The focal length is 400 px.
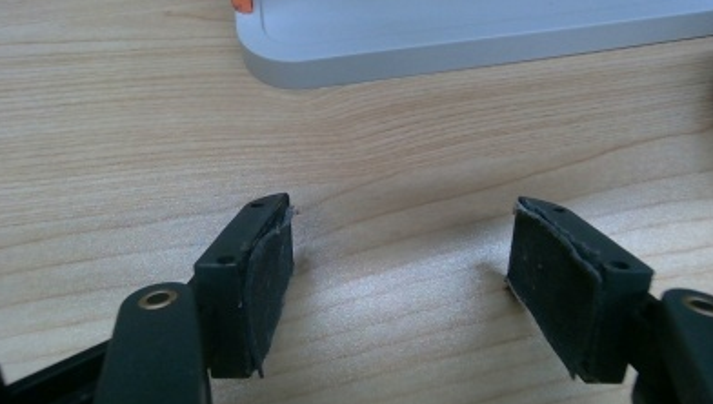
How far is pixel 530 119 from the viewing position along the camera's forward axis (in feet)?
0.45

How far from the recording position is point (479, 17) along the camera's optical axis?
15.3cm

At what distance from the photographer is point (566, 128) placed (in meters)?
0.13

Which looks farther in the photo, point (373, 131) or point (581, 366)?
point (373, 131)

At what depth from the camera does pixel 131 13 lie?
16.1 cm

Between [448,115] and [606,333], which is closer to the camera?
[606,333]

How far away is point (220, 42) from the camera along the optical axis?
15.3 centimetres

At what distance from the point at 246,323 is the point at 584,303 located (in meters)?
0.06

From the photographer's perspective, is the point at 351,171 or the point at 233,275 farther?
the point at 351,171

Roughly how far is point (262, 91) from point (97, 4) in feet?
0.29

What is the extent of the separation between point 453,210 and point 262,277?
0.07 m

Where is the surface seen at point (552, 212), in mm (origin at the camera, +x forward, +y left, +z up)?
(83, -42, -2)

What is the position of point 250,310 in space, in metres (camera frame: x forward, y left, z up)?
(0.068, 0.018, -0.019)

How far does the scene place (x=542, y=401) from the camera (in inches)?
3.63

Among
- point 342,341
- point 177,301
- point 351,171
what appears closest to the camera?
point 177,301

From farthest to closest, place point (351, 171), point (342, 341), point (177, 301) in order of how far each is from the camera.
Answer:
point (351, 171) → point (342, 341) → point (177, 301)

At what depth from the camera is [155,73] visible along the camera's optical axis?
0.472 feet

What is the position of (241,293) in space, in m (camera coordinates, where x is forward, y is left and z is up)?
(0.066, 0.019, -0.015)

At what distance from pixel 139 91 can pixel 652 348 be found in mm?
159

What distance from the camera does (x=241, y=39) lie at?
138 millimetres

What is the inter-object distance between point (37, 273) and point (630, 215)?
0.556ft

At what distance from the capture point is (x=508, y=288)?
106 millimetres

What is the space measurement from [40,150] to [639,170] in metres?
0.19
